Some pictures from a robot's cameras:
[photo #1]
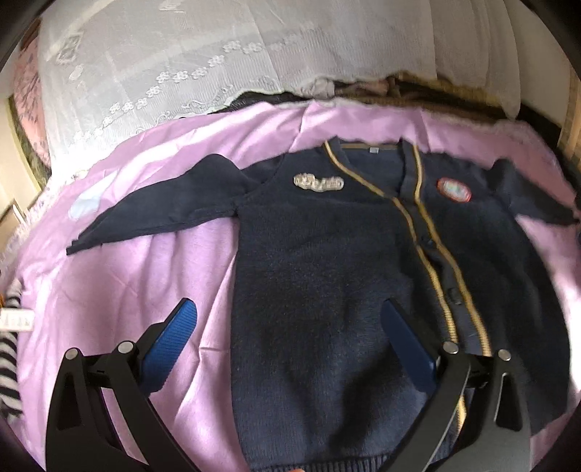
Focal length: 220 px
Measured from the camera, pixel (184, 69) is 46.2 centimetres away.
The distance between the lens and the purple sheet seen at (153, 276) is 19.2 centimetres.
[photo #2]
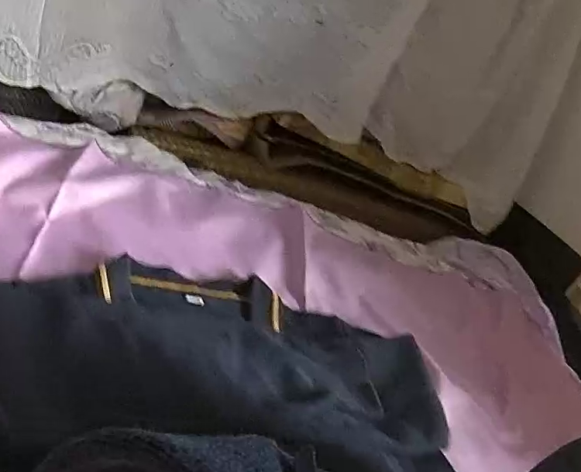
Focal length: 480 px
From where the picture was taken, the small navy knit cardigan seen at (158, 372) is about 27.2 centimetres away.
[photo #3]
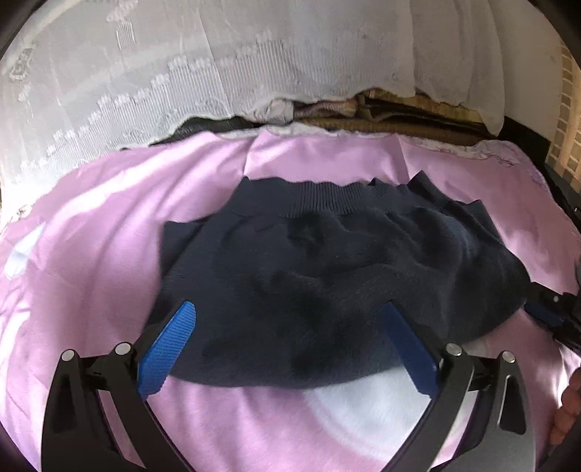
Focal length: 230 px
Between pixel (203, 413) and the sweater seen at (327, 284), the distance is 12.2 centimetres.
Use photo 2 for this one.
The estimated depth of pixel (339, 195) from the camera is 74.7 centimetres.
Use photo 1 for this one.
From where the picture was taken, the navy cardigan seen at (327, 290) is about 15.5 centimetres away.
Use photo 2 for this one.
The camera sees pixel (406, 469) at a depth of 29.5 centimetres.
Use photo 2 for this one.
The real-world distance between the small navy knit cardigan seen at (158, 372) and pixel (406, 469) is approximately 18.2 centimetres.
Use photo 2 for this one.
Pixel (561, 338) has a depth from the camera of 84.7 centimetres.
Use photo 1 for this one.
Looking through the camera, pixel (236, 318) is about 15.0 centimetres away.
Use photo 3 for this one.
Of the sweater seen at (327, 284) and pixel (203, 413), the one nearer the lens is pixel (203, 413).
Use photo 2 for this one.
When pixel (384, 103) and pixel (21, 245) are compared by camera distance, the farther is pixel (384, 103).
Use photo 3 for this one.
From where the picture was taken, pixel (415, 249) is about 17.3 centimetres away.
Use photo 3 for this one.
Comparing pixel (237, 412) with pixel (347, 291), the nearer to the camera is pixel (237, 412).
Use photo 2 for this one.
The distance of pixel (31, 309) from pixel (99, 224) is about 13.3 centimetres.
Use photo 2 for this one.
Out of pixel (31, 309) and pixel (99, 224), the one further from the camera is pixel (99, 224).
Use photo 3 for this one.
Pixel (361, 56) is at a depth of 36.8 centimetres.
